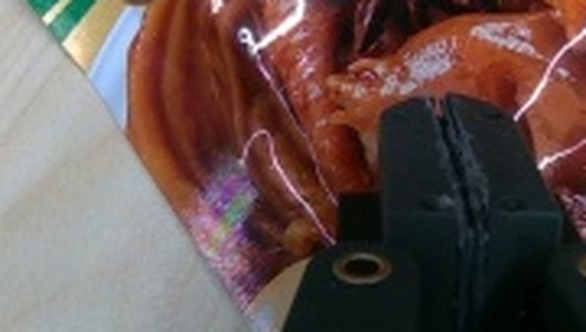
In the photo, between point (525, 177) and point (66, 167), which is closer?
point (525, 177)

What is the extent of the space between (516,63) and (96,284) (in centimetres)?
7.5

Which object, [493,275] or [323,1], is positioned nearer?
[493,275]

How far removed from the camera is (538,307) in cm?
7.4

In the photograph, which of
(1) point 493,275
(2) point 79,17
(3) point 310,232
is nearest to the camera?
(1) point 493,275

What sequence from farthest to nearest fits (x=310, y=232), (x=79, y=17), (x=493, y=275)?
1. (x=79, y=17)
2. (x=310, y=232)
3. (x=493, y=275)

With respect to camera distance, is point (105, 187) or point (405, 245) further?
point (105, 187)

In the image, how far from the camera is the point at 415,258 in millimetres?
75

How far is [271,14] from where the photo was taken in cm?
11.5

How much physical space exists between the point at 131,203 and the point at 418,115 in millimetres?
53

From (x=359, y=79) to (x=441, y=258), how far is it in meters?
0.041

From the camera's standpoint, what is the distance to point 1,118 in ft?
0.430

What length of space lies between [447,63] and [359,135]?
0.058 ft

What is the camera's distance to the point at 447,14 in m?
0.109

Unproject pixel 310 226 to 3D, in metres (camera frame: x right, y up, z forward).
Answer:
(0.003, -0.009, 0.108)

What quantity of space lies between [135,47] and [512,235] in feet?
0.254

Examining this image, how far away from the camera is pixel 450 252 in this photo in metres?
0.074

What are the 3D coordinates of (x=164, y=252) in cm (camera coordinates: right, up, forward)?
(-2.0, -1.4, 11.8)

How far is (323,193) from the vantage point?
0.107m

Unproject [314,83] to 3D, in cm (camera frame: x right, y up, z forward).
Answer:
(0.4, 1.3, 11.0)

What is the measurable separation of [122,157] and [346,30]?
0.044 m

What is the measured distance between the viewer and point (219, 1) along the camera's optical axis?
118mm

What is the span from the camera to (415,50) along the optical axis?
0.108 meters
